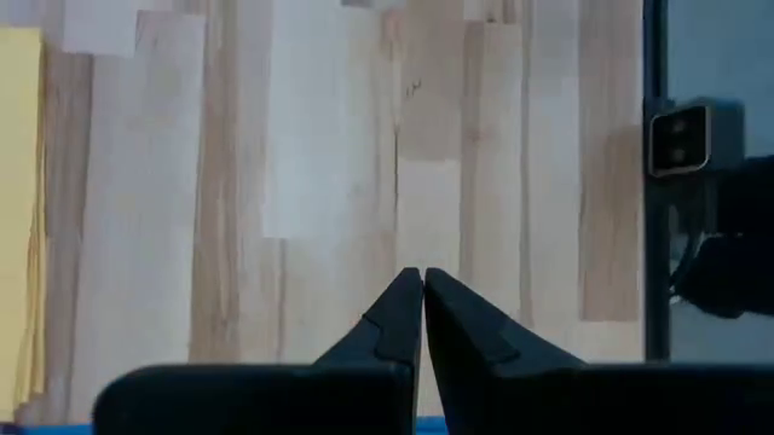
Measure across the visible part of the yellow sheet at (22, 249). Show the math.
Physical span ~ 24.0 cm
Opposite edges: (22, 29), (22, 400)
Span in the image = 400 - 29 = 371 px
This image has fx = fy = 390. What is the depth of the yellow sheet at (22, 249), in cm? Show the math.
Distance from the camera = focal length * physical span / span in the image = 390 * 24.0 / 371 = 25.2 cm
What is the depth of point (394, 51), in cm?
28.4
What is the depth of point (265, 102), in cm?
27.3
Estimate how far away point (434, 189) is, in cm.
28.4
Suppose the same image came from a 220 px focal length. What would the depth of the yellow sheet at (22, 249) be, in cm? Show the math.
Distance from the camera = focal length * physical span / span in the image = 220 * 24.0 / 371 = 14.2 cm
